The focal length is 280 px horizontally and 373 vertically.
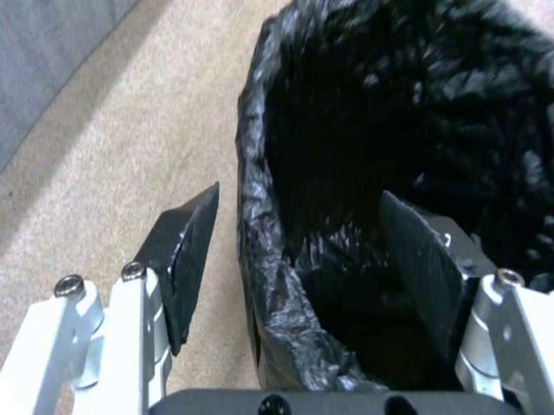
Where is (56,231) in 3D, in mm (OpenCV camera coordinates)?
(-293, 24, 366)

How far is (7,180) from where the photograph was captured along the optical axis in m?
0.371

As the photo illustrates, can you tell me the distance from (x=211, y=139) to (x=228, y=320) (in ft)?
0.694

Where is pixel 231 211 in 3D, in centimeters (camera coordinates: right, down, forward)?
(-6.9, 0.4, 41.7)

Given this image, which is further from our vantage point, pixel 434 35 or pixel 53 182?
pixel 53 182

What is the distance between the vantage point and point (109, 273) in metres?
0.364

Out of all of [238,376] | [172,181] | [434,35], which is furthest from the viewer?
[172,181]

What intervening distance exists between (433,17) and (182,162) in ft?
1.132

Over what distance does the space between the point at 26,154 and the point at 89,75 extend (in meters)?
0.126

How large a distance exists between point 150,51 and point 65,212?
23.9cm

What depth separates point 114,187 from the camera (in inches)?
15.67

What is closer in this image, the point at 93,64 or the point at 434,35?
the point at 434,35

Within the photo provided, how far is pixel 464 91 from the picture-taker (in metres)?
0.235

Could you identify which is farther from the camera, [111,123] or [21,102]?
[111,123]

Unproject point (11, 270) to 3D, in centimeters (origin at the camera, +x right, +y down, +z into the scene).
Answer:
(-33.0, 5.8, 34.3)

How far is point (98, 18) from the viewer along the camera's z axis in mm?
419

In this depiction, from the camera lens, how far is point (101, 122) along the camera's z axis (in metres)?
0.422

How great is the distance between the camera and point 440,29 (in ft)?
0.745

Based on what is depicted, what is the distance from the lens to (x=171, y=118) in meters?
0.448

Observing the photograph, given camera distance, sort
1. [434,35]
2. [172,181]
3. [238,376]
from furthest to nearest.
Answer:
[172,181] → [238,376] → [434,35]

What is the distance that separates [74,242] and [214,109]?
248 mm

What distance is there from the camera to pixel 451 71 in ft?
0.772

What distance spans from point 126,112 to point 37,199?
0.485 feet
